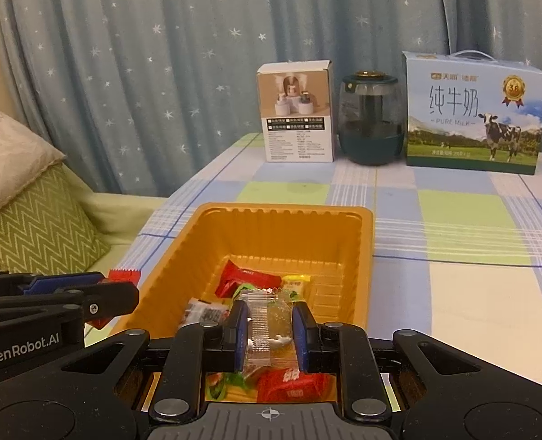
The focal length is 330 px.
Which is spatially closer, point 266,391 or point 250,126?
point 266,391

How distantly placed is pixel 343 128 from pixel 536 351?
0.49 m

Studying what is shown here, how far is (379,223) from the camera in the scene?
0.46 m

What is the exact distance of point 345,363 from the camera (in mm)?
73

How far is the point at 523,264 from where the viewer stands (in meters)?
0.34

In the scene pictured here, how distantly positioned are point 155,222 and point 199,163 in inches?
20.72

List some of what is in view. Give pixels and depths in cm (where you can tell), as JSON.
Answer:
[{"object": "white box", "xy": [295, 118], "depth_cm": 61.6}, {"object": "desk", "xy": [472, 278], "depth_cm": 34.4}, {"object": "clear wrapped snack", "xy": [270, 323]}, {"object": "dark green jar", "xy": [370, 118], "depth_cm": 56.6}, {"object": "milk carton", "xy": [472, 113], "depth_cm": 50.2}]

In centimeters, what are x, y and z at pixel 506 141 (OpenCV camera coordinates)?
(43.6, -14.8, 50.2)

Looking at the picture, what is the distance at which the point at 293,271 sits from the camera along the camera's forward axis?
1.325 feet

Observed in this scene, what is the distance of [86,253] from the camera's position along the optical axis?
100.4 centimetres

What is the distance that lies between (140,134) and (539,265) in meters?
1.16

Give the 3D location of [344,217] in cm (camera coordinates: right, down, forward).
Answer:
(8.4, -0.2, 38.1)

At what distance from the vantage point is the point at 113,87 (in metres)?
0.99

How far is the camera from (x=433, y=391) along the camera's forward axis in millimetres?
58

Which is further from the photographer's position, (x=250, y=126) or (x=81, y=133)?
(x=81, y=133)

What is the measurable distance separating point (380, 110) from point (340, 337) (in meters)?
0.55

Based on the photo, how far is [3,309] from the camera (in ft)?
0.28

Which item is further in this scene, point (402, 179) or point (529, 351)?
point (402, 179)
